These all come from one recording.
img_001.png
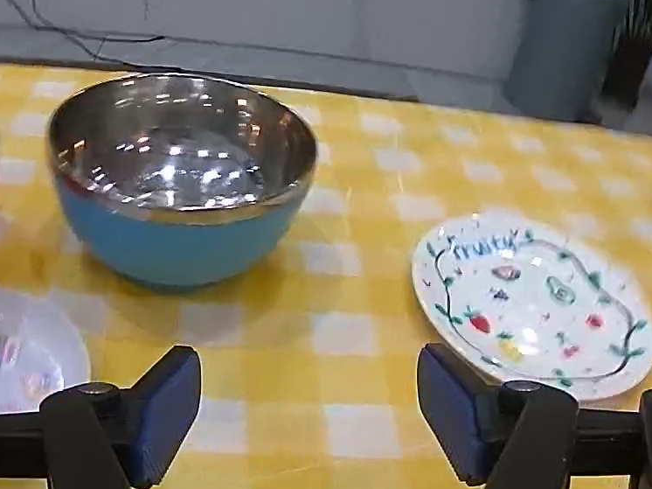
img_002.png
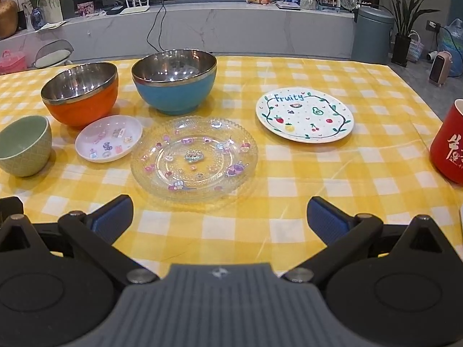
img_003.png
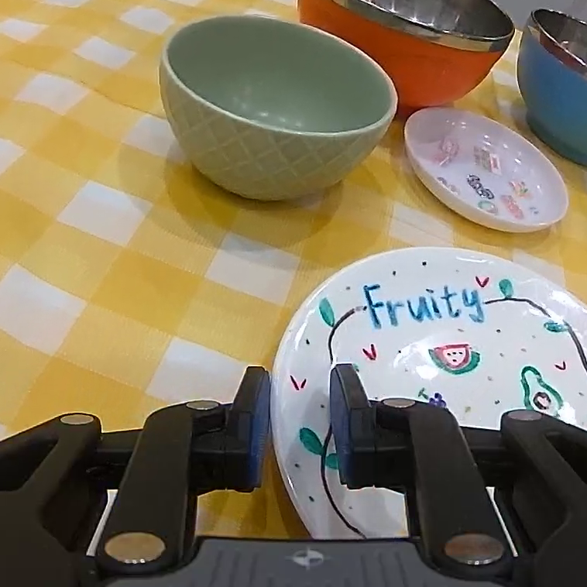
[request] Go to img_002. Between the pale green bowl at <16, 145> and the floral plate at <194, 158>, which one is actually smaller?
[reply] The pale green bowl.
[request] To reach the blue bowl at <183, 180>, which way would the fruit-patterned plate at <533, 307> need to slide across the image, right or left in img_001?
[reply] Left.
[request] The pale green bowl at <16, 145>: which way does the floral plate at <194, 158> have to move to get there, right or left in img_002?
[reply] Left.
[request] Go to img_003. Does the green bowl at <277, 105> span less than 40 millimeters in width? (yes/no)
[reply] No.
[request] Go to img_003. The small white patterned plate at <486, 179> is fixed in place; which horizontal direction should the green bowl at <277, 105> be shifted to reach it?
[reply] Right.
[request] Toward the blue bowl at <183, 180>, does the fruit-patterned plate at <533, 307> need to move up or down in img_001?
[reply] Up.
